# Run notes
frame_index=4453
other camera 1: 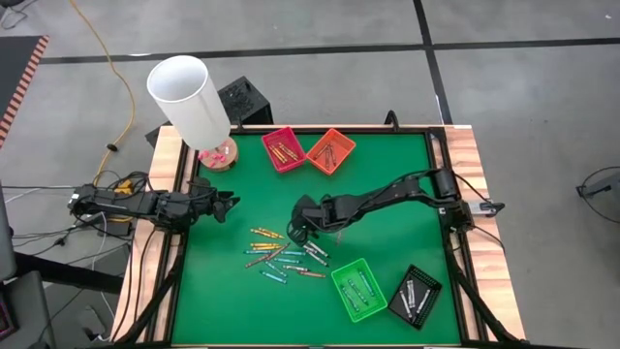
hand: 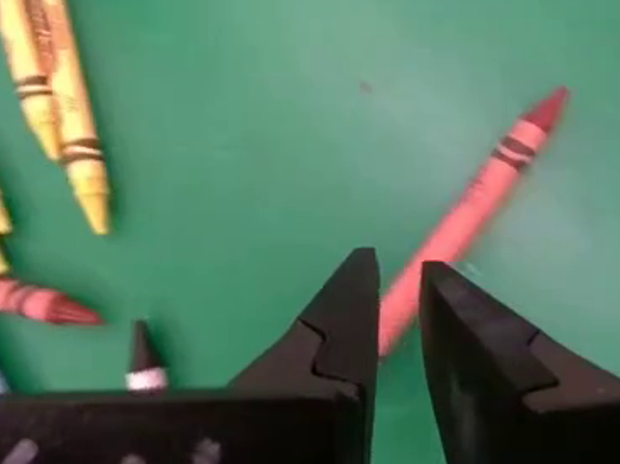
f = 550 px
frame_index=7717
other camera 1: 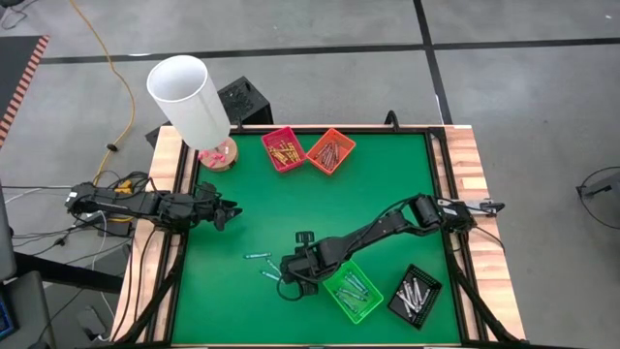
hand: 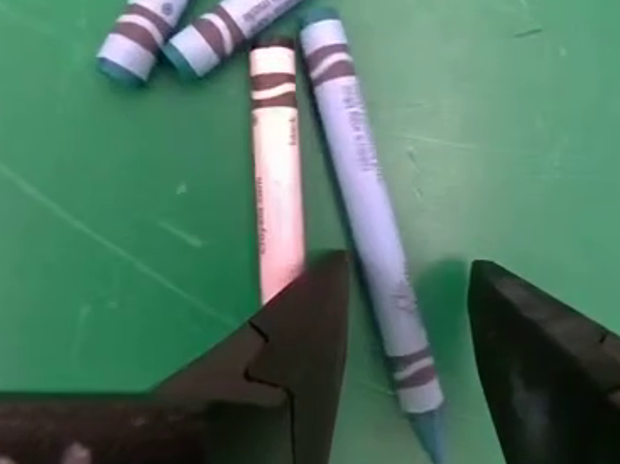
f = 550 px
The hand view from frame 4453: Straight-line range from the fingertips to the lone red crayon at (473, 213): 38 mm.
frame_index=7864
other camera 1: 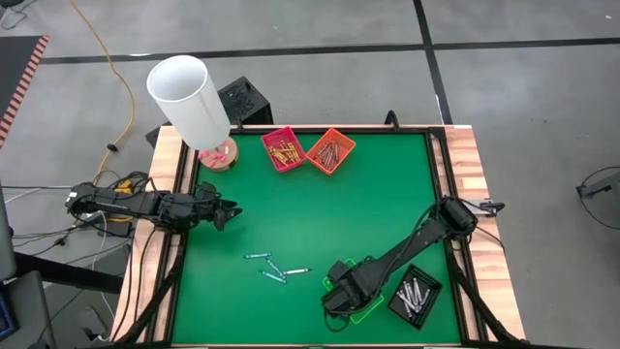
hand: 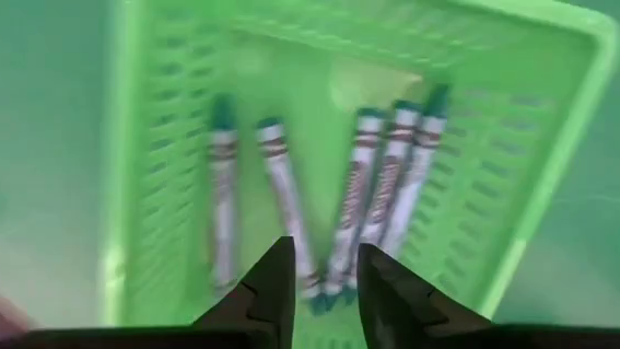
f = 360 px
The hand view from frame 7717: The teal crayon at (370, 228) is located 14 mm from the end effector's fingertips.
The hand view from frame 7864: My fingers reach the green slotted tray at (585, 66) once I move 58 mm right, 56 mm up and 8 mm back.
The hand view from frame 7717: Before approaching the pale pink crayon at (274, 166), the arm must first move 25 mm left and 23 mm up.
